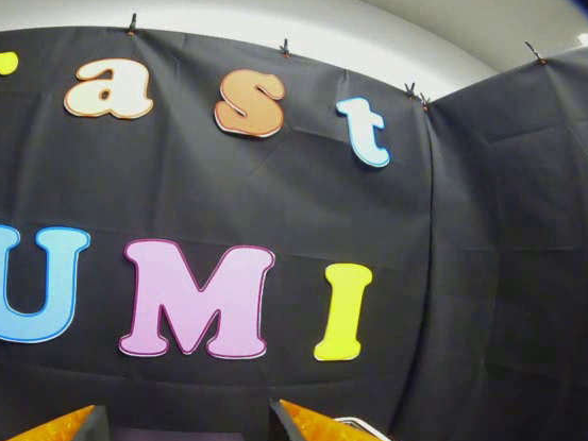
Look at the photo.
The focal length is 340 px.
Point [475, 164] is at a depth of 1116 millimeters.
Ranking point [252, 47] and point [59, 187] by depth, the farther comes out as point [252, 47].
The camera sees point [441, 106] at a depth of 1251 millimeters.
In this photo, of point [152, 338] and point [323, 35], the one closer to the camera is point [152, 338].
From the viewpoint of this photo, point [98, 367] is 613 millimeters away.
Measured point to point, point [59, 187] and point [98, 367] are 503 millimeters apart.
